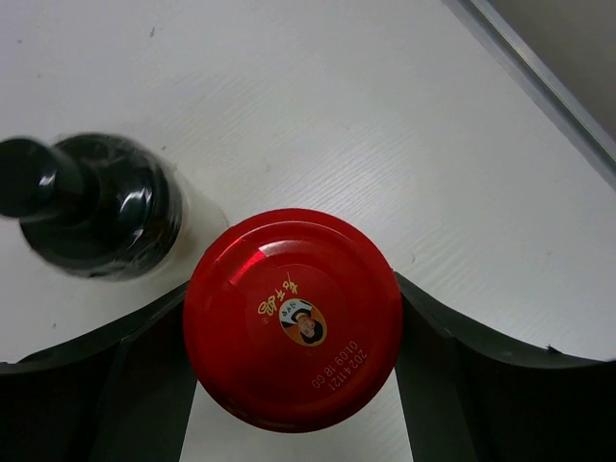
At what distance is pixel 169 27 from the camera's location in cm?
27.5

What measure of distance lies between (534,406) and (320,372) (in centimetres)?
5.9

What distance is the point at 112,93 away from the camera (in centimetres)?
26.7

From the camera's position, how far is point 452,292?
246mm

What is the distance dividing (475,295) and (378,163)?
10.9cm

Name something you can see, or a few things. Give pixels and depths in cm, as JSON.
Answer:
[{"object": "black-capped bottle", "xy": [91, 206], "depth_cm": 12.7}]

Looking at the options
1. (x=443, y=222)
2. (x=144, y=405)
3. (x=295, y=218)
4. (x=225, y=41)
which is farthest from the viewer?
(x=225, y=41)

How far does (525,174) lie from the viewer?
0.845 feet

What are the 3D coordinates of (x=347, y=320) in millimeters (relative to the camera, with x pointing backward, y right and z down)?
(-104, 11, 24)

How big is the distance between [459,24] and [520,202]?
0.14m

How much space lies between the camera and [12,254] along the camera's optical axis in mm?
249

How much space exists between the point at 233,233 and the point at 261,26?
22.5 centimetres

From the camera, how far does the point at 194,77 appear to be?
0.882 ft

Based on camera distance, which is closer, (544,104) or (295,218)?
(295,218)

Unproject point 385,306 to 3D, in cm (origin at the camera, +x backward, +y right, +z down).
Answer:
(-10.7, 2.1, 2.0)

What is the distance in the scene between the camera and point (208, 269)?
0.11 m

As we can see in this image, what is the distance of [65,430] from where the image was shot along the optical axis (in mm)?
62

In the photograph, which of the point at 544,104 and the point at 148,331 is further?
the point at 544,104
